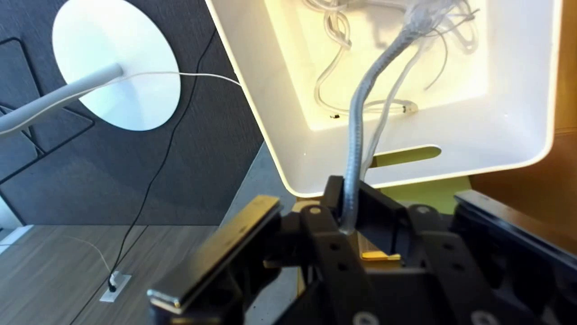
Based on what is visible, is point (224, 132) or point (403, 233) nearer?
point (403, 233)

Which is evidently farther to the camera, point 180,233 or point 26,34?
point 180,233

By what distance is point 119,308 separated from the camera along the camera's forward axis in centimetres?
144.3

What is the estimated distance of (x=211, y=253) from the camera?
0.100 meters

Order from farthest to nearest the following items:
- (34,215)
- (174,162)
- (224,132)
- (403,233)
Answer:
1. (34,215)
2. (174,162)
3. (224,132)
4. (403,233)

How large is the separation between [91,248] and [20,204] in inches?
26.13

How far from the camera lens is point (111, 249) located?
5.890 ft

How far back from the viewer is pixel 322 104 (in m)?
0.527

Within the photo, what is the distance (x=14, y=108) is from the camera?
1639 millimetres

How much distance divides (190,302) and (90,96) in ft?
5.575

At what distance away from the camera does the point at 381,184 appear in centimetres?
39.9

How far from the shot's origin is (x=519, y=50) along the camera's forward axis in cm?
35.2

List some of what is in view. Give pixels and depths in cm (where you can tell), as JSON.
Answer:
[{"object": "slimmer strand", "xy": [383, 117]}, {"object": "white bin", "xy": [523, 113], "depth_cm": 36.7}]

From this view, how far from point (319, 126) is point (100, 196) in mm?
1741

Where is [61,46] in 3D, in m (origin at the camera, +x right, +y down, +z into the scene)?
(-0.952, -0.487, 1.388)

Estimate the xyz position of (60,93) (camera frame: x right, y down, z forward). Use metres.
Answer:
(-0.790, -0.240, 1.150)

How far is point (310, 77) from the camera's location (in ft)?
1.671

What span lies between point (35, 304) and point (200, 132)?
1.132m
